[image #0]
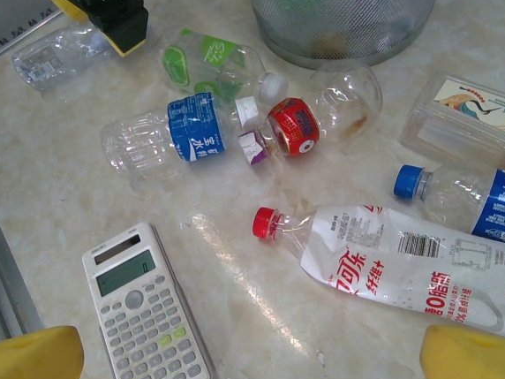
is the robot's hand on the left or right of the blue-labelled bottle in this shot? Left
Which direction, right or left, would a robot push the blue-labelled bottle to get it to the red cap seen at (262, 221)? Left
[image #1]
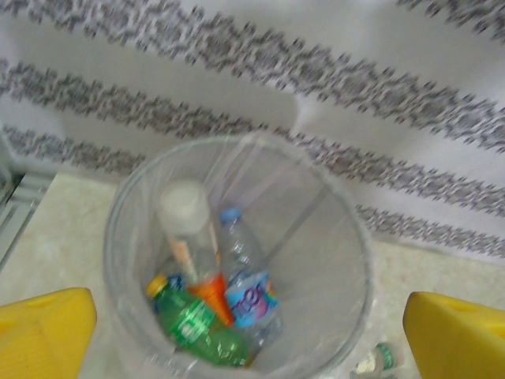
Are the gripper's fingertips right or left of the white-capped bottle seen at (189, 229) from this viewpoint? Right
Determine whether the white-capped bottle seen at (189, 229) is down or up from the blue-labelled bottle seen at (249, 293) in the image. Up
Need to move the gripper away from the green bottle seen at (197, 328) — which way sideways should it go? Right
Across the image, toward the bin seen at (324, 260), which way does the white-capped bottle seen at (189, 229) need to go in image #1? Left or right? Right
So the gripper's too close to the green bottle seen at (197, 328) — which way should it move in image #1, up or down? Up
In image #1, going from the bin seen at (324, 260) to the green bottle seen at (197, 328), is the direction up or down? Down
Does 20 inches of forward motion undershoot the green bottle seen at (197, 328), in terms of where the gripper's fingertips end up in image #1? No
